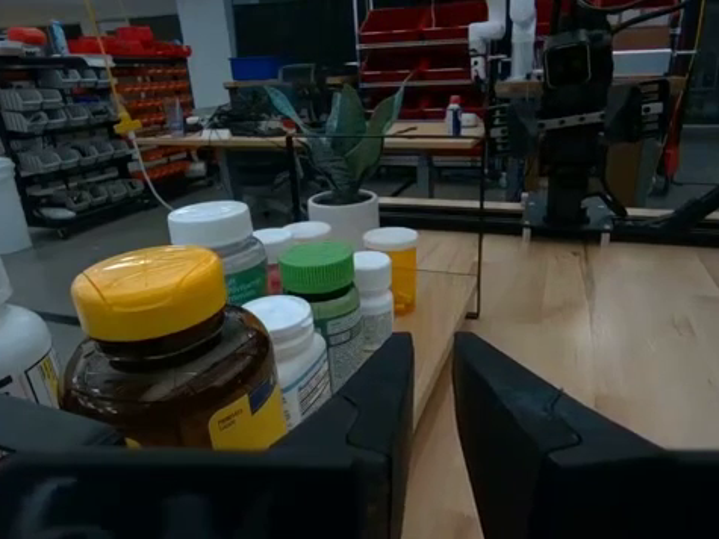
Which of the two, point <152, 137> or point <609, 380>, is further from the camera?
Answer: point <152, 137>
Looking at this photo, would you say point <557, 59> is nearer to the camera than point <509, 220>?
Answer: yep
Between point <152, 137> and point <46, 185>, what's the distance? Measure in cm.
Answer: approximately 162.4 cm
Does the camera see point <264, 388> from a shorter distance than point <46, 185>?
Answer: yep
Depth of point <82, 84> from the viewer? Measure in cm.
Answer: approximately 384.4 cm
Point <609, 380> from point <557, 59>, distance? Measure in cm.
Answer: approximately 33.1 cm
